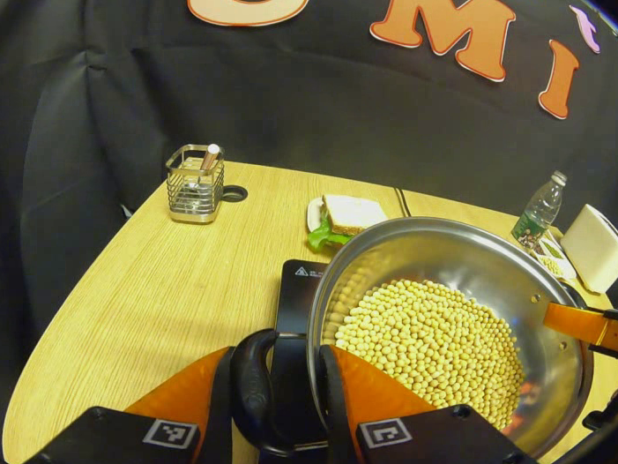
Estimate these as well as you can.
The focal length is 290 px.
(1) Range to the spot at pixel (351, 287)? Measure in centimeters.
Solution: About 20.9 cm
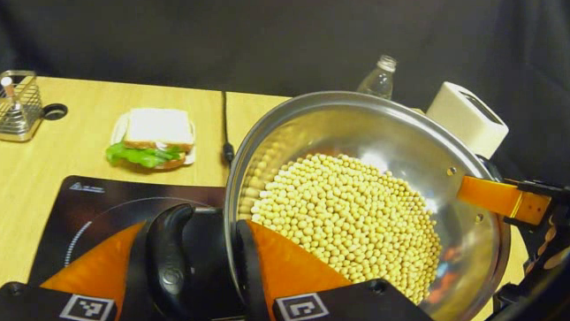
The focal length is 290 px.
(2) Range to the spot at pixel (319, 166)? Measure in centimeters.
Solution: About 25.7 cm
